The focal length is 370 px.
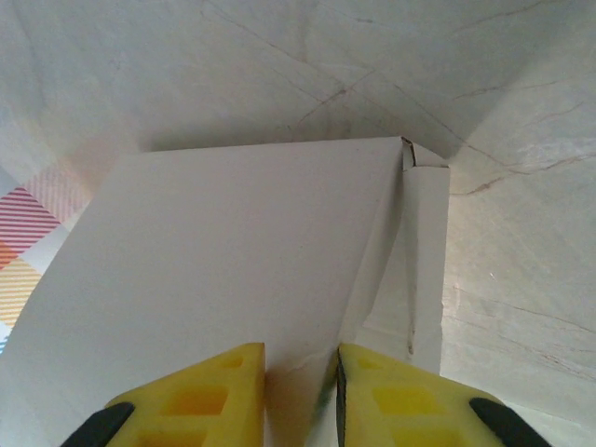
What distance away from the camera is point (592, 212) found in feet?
0.328

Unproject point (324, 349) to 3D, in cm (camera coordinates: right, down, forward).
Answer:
(0.8, 3.2, 9.3)

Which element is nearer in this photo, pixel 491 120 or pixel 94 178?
pixel 491 120

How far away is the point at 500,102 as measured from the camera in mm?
94

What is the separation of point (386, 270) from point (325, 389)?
4.9cm

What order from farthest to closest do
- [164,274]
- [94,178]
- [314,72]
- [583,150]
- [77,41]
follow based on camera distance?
1. [94,178]
2. [77,41]
3. [164,274]
4. [314,72]
5. [583,150]

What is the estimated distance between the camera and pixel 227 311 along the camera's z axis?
0.384 ft

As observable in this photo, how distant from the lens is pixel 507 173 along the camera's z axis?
0.348 ft

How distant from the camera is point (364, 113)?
0.120m

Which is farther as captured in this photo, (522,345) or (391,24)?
(522,345)

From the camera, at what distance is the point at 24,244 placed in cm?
61.3

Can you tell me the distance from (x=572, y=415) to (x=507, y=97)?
16.4cm

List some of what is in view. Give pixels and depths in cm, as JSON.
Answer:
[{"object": "box", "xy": [234, 252], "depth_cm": 12.8}]

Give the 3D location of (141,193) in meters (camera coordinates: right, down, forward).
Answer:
(-0.077, -0.016, 0.184)

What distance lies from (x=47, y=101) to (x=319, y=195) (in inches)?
9.86

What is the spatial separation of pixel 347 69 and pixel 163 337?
4.28 inches

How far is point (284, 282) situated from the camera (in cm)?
11.0

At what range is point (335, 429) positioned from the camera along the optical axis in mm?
95
